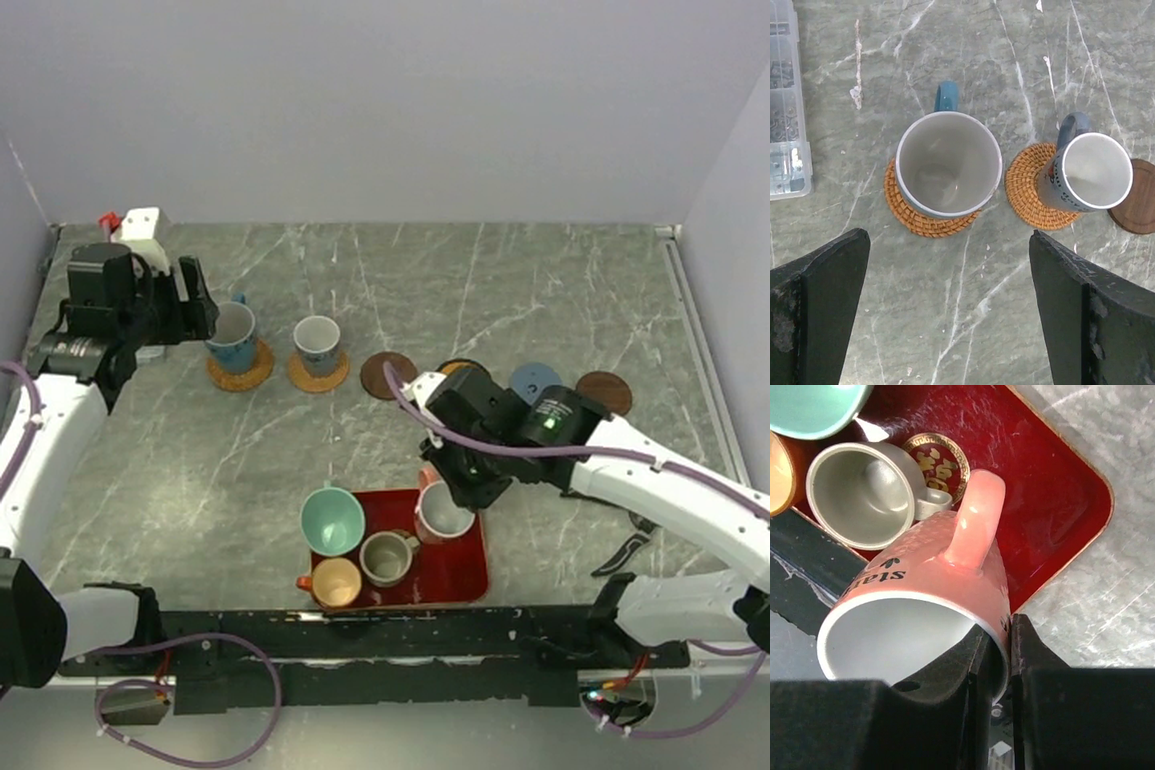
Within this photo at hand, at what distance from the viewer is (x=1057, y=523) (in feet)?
0.864

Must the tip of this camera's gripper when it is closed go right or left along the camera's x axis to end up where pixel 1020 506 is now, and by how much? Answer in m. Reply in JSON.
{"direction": "right", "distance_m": 0.026}

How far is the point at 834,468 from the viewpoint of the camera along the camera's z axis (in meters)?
0.235

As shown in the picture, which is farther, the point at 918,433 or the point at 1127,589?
the point at 1127,589

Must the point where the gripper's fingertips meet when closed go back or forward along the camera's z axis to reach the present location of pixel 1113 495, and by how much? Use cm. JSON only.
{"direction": "forward", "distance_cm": 8.0}

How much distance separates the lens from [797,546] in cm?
31.6

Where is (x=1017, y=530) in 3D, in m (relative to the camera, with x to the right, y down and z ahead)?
(0.044, -0.037, 0.272)

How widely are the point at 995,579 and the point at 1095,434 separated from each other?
0.162m

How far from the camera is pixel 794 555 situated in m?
0.320

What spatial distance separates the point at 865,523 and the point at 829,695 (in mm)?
234

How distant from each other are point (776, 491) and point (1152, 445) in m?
0.251

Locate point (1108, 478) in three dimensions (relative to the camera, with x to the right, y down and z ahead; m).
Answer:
(0.108, -0.073, 0.242)

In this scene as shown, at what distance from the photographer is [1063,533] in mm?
265

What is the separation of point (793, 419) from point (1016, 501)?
0.149 meters

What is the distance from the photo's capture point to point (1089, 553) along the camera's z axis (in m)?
0.271

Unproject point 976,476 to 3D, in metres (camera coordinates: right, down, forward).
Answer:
(0.005, -0.033, 0.116)

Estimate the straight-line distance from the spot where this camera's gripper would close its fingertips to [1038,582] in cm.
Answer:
13.4

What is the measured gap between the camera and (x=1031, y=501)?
26.0 cm

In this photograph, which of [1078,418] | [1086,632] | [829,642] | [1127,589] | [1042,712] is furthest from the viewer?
[1086,632]

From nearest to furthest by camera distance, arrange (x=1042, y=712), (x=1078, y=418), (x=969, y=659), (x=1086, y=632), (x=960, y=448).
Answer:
(x=1042, y=712)
(x=969, y=659)
(x=1078, y=418)
(x=960, y=448)
(x=1086, y=632)

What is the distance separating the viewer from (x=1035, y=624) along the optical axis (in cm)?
30.9

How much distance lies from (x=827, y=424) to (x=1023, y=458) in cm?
12.5

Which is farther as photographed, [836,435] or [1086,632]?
[1086,632]

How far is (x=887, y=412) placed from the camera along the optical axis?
0.830 ft

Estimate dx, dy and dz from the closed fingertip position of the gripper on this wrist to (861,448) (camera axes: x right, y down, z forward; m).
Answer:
(-0.076, -0.093, 0.064)

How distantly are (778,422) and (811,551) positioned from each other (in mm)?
125

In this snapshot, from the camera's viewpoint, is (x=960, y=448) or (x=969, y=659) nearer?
(x=969, y=659)
